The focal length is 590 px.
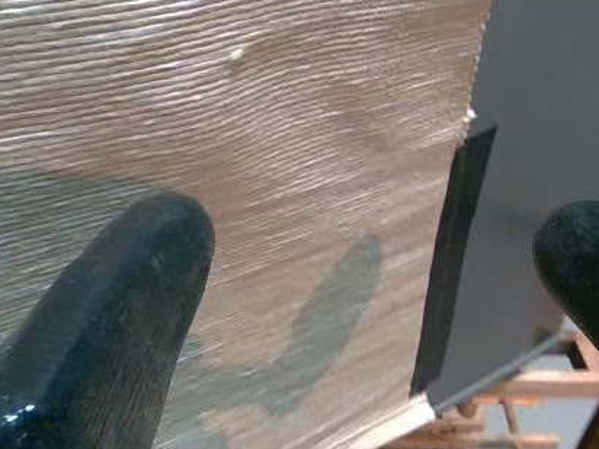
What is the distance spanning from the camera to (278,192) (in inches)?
5.76

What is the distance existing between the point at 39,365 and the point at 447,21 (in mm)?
130

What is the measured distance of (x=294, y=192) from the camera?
0.492ft

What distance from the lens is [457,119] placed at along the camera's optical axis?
0.187 m

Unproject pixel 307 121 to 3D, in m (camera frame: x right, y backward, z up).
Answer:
(0.002, -0.138, 0.024)

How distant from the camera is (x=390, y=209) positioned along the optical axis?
18.9 cm

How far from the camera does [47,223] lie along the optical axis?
0.379 ft

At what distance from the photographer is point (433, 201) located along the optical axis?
20.4 cm

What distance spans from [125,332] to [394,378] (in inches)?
8.31

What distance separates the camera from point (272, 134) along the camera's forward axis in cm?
13.4

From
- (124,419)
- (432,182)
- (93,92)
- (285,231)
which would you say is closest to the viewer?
(124,419)

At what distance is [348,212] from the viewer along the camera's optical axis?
173 mm

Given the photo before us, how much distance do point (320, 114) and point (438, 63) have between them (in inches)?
1.79

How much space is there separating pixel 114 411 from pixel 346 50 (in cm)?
9.4

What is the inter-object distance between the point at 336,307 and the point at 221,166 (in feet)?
0.296

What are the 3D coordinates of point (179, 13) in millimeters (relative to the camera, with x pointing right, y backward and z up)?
(-21, -103, 37)

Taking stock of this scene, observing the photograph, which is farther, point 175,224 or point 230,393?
point 230,393

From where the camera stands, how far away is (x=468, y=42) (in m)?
0.167

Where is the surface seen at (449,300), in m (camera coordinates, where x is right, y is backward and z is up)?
(0.065, -0.253, -0.033)

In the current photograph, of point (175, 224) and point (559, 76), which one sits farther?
point (559, 76)

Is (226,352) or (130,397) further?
(226,352)

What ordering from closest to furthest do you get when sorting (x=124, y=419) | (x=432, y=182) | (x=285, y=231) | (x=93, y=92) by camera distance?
1. (x=124, y=419)
2. (x=93, y=92)
3. (x=285, y=231)
4. (x=432, y=182)

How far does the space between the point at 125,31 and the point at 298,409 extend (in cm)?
16.7
